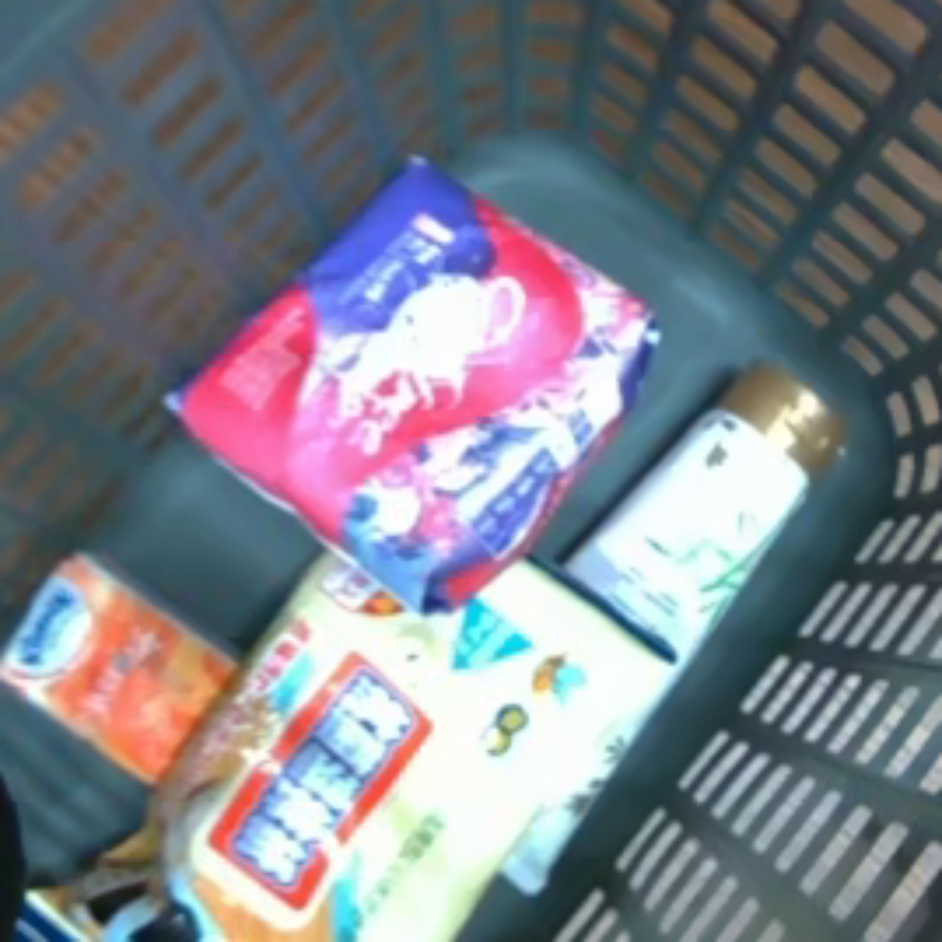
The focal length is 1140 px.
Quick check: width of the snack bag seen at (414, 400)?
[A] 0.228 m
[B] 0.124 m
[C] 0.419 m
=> B
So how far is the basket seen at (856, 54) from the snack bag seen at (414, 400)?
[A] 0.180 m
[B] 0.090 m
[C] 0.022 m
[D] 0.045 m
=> A
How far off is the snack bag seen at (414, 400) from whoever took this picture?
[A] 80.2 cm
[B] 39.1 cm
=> B
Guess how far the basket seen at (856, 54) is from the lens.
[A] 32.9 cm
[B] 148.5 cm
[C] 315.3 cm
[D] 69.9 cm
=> A
